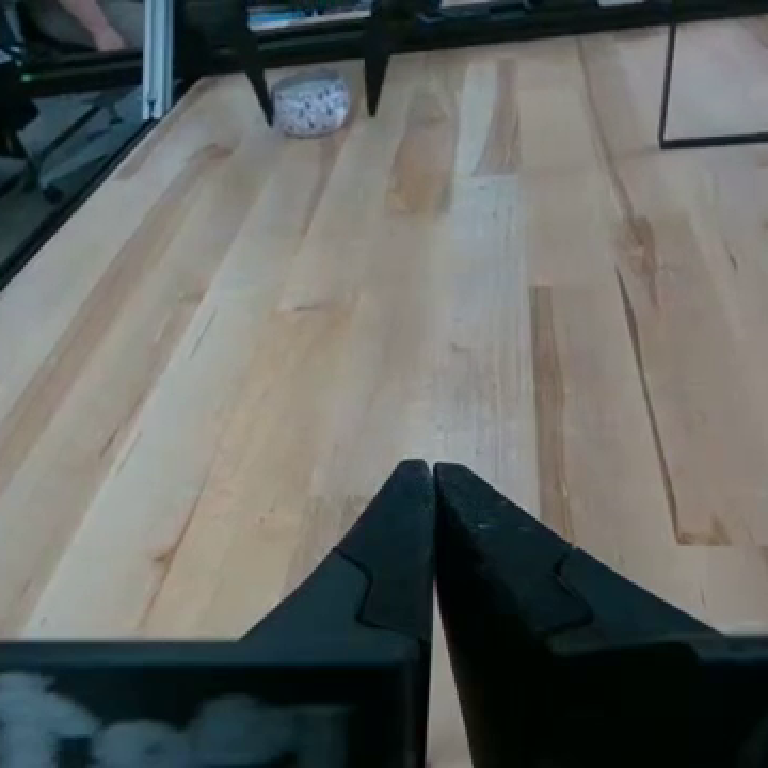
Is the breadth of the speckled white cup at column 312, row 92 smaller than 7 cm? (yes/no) Yes
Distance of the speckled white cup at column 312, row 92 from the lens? 53.1 cm
